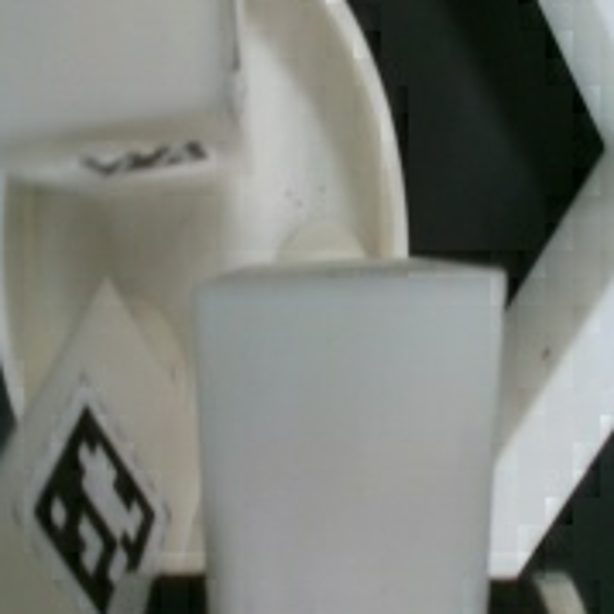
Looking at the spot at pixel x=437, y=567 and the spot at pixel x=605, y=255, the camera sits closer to the spot at pixel x=437, y=567.
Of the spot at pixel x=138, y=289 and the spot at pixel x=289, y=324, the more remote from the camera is the spot at pixel x=138, y=289.
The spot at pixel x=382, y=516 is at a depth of 73 millimetres.
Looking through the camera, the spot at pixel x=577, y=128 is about 163 millimetres away.
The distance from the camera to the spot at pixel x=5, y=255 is 157 millimetres.
